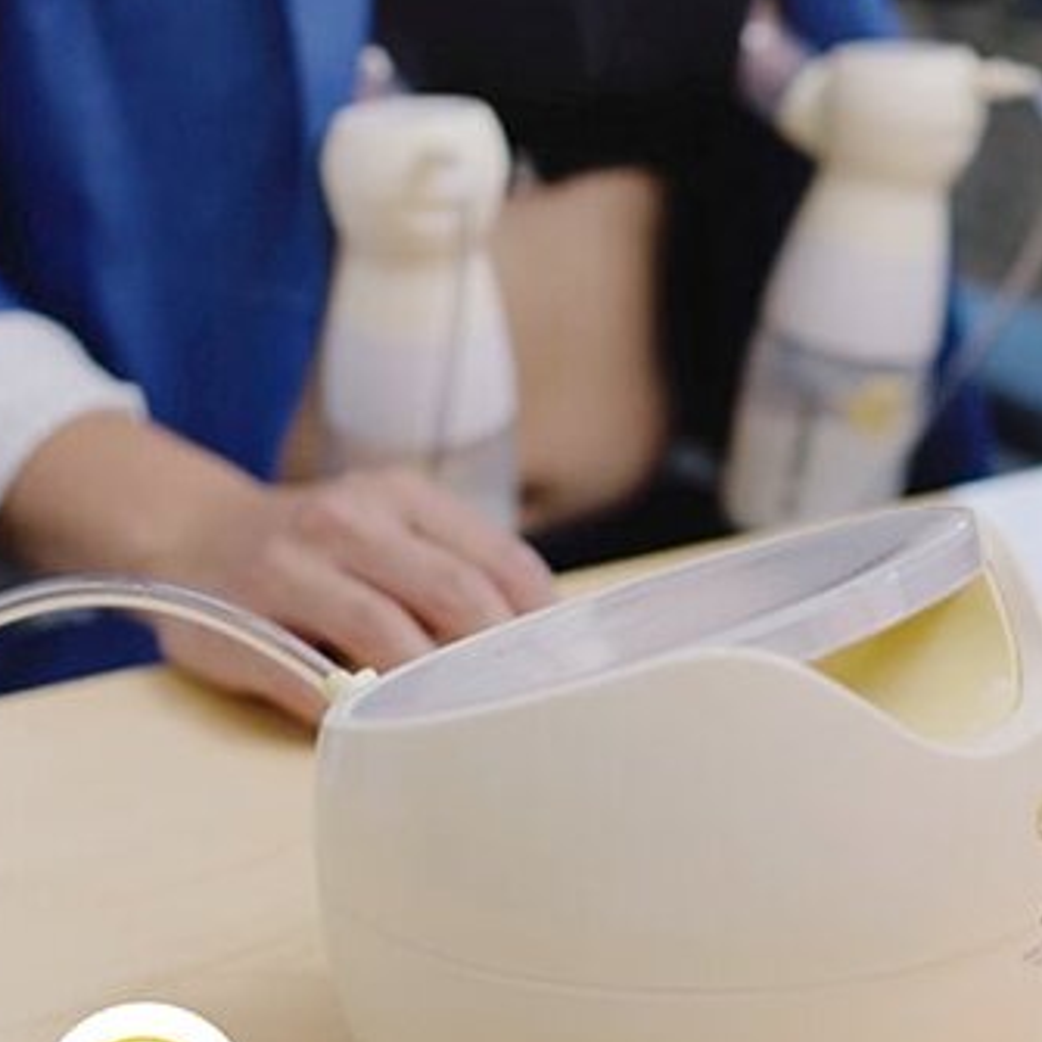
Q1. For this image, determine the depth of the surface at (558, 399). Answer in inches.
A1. Approximately 47.4 in.

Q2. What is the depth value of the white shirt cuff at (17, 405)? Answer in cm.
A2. 98.6 cm, roughly.

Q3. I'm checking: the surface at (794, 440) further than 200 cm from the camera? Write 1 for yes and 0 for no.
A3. 0

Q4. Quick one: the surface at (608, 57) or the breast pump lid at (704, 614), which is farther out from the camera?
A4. Looks like the surface at (608, 57).

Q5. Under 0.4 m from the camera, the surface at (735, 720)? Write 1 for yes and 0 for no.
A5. 0

